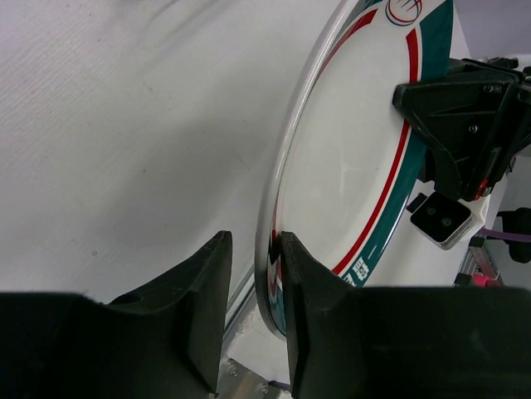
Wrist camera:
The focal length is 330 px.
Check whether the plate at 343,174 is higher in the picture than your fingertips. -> yep
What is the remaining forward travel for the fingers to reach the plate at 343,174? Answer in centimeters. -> 6.2 cm
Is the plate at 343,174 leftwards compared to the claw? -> nope
